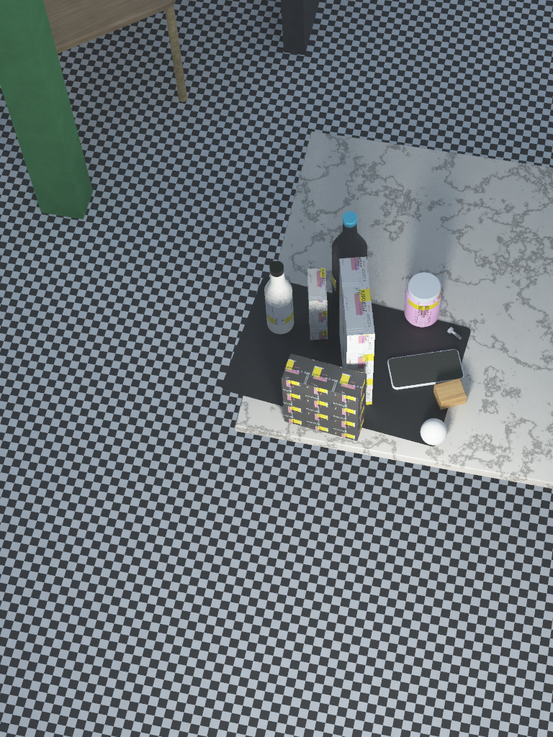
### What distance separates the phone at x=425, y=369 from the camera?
3.09 meters

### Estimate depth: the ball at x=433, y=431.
2.97 meters

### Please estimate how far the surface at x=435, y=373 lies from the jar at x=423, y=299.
0.17 meters

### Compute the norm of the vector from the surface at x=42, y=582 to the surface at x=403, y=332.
1.29 meters

